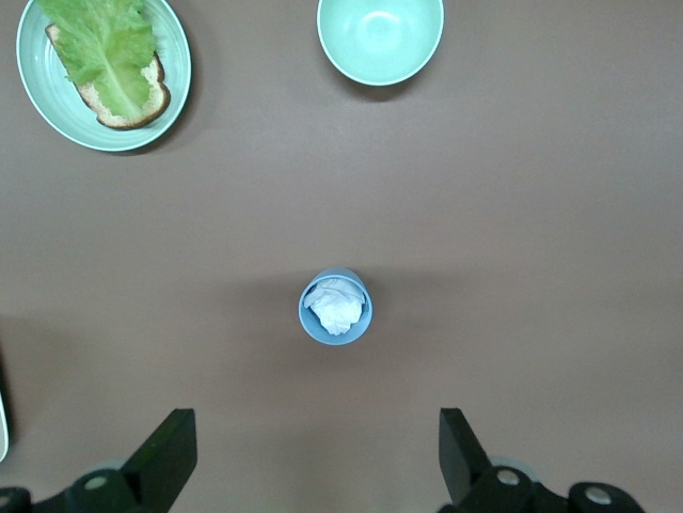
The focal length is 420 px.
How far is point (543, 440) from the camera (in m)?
0.584
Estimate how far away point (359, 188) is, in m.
0.520
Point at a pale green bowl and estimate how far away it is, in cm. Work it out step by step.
Location: (378, 42)
Edge pixels: (321, 42), (438, 42)
Size in pixels = 438 - 321 = 117 px
Real size ~ 12.7 cm
Distance = focal length * real size / size in pixels = 420 * 12.7 / 117 = 45.6 cm
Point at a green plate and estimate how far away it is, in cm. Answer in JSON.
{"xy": [53, 95], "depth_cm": 49.0}
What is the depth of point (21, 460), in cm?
59.5
